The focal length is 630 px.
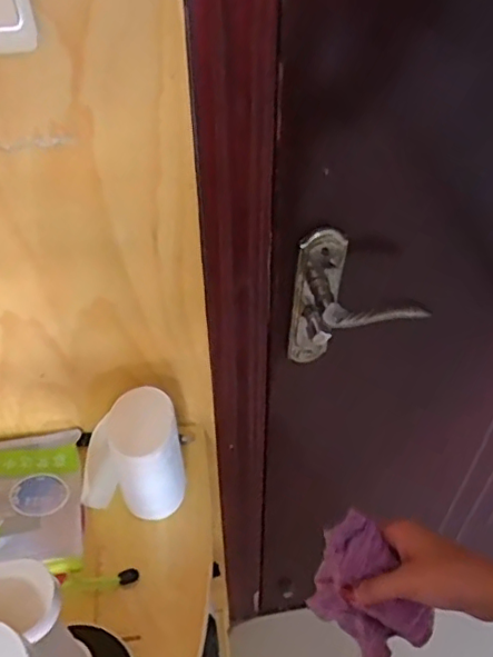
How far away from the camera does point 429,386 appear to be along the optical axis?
1.399 metres

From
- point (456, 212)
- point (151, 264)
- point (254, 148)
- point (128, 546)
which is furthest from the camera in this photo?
point (456, 212)

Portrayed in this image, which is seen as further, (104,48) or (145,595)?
(145,595)

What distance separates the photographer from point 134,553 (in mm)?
666

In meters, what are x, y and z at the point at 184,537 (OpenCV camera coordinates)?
(-0.067, 0.225, 0.687)

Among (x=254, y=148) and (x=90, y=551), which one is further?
(x=90, y=551)

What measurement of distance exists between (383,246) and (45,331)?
75.8 centimetres

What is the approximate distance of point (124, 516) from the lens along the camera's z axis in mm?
678

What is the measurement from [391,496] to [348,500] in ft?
0.339

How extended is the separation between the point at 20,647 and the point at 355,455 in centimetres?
130.4

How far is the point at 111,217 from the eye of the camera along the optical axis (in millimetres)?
550

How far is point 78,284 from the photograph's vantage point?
595mm

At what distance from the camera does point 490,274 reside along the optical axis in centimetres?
114.4

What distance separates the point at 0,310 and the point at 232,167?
0.257m

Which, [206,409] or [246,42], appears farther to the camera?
[206,409]

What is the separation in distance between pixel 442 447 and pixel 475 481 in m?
0.114

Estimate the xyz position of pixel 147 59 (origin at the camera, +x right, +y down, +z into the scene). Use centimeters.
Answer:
(-7.0, -19.1, 44.6)

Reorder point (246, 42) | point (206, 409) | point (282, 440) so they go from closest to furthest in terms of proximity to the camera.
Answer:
point (246, 42)
point (206, 409)
point (282, 440)

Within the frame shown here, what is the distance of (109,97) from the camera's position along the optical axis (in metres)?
0.462

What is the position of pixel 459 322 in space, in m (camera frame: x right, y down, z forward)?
(0.429, -0.011, 1.264)

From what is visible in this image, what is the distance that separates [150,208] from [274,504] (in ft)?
3.767

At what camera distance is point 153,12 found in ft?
1.390

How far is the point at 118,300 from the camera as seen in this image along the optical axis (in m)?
0.621
